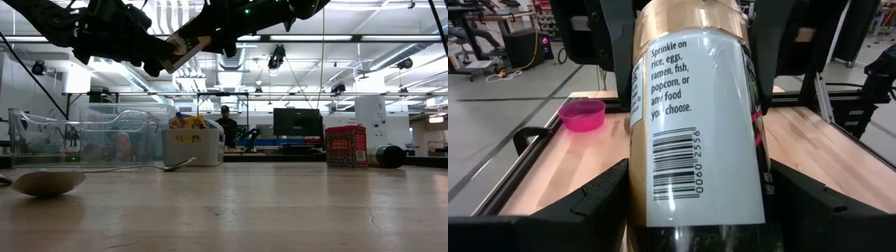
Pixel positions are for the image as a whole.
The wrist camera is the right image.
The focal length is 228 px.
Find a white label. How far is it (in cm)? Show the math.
Location: (697, 126)
Opposite edges: (647, 129), (752, 126)
Span in the image = √((752 - 647)² + (129 - 126)²) = 105 px
Physical span ≈ 3.7 cm
Depth = focal length × physical span / span in the image = 228 × 3.7 / 105 = 8.0 cm
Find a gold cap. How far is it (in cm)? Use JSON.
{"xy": [686, 17], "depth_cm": 9.5}
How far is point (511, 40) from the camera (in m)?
3.396
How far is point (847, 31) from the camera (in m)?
3.552
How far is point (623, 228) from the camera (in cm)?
8.8
